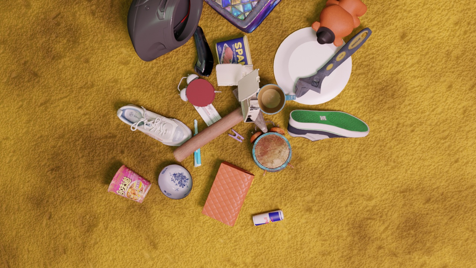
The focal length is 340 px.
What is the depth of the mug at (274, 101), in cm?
99.3
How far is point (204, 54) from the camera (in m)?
1.010
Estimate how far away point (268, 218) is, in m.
1.059
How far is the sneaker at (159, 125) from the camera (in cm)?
106.0
